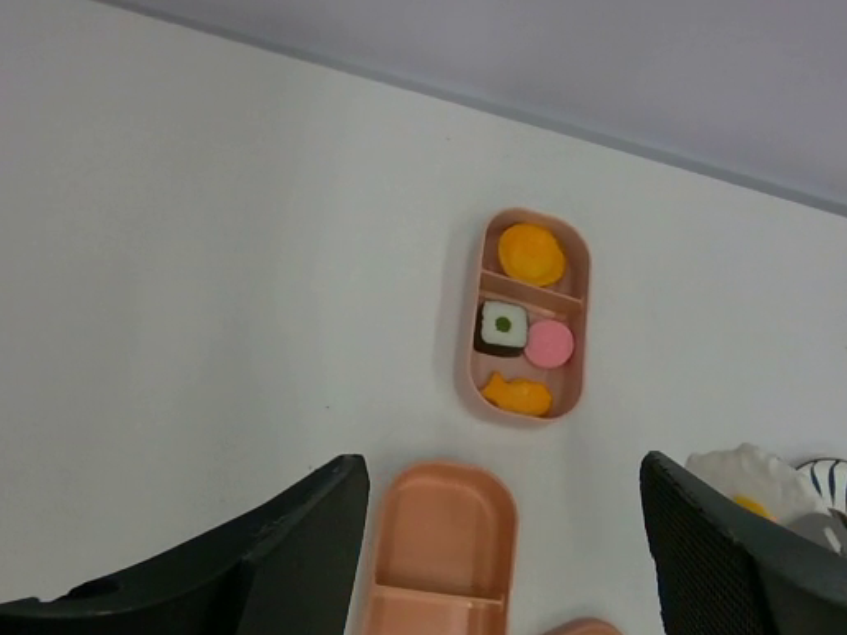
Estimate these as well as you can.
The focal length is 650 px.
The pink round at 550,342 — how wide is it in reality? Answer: 3.8 centimetres
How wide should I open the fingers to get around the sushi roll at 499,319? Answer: 4.1 centimetres
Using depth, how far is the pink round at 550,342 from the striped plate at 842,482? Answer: 33.9 centimetres
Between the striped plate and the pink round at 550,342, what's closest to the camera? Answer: The pink round
